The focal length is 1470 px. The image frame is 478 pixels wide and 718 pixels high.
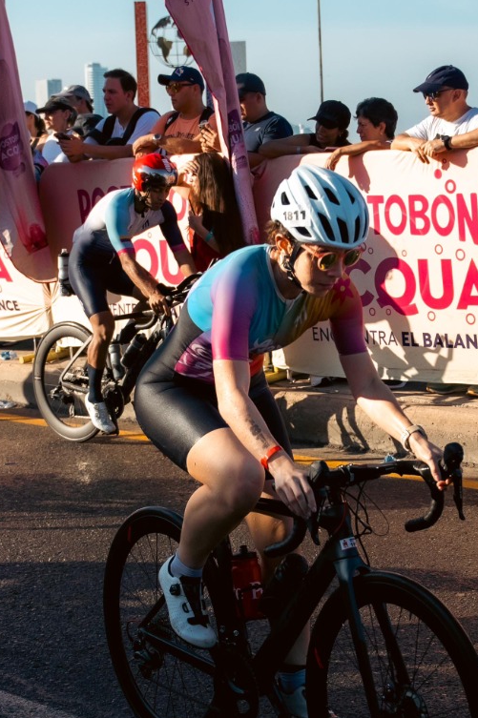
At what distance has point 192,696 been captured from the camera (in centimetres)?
471

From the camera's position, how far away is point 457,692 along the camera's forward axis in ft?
12.2

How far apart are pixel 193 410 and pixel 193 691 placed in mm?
917

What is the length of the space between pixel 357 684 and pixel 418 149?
617cm

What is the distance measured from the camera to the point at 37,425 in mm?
11065

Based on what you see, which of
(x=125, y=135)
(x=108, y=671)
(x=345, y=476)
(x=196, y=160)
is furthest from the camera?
(x=125, y=135)

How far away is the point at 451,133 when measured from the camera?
9.86 metres

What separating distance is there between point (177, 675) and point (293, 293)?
136cm

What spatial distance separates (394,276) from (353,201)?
600 cm

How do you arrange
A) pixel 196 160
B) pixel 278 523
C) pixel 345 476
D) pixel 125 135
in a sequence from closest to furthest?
pixel 345 476 → pixel 278 523 → pixel 196 160 → pixel 125 135

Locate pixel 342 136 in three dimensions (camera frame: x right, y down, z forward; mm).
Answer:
(749, -1612, 10678)

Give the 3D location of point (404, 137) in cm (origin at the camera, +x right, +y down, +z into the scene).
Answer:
(111, -149, 990)

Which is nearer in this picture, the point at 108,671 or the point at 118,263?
the point at 108,671

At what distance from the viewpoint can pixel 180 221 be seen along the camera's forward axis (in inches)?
457

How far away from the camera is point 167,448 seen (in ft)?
15.3

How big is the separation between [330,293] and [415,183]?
5722 millimetres

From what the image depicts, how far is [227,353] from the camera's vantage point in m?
4.20

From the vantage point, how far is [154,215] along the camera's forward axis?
37.5ft

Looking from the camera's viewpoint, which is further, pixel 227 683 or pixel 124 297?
pixel 124 297

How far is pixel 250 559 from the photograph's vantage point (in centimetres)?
443

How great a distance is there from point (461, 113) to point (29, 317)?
4966 millimetres

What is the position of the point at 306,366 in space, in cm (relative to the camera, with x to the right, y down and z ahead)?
(50, 6, 1081)

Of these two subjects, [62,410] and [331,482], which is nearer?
[331,482]
